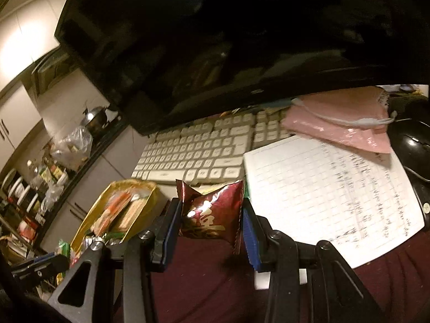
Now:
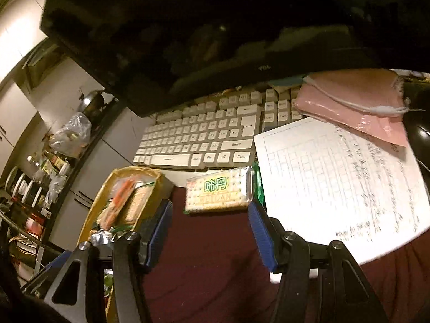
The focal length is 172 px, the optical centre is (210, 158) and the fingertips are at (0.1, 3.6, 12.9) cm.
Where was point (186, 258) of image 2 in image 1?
[175, 266]
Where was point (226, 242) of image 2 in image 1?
[215, 251]
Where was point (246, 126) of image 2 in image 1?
[238, 145]
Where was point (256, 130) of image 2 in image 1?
[247, 148]
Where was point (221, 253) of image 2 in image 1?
[210, 262]
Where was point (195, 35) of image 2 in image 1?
[197, 60]
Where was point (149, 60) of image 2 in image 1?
[152, 81]
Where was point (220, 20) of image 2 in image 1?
[221, 48]
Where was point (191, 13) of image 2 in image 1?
[195, 40]
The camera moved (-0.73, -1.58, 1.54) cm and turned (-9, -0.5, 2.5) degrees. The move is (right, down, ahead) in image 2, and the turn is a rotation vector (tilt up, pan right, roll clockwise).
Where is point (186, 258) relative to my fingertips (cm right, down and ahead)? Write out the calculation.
In image 1: (175, 266)
Lens distortion: too large to triangulate
Depth by eye ≈ 18.5 cm
Right of the camera ≈ -3.0 cm
Down from the camera ≈ 12.4 cm
From the fingertips = (right, down, depth) - fingertips = (-3.0, 12.4, 18.5) - (0.1, 3.6, 12.9) = (-3.1, 8.8, 5.6) cm
Between the fingers? no
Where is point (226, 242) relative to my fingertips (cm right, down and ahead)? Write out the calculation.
In image 1: (215, 251)
Lens distortion: too large to triangulate
Depth by eye ≈ 17.4 cm
Right of the camera ≈ 1.8 cm
Down from the camera ≈ 9.4 cm
From the fingertips = (right, down, depth) - fingertips = (1.8, 9.4, 17.4) - (0.1, 3.6, 12.9) = (1.7, 5.8, 4.5) cm
Between the fingers? no
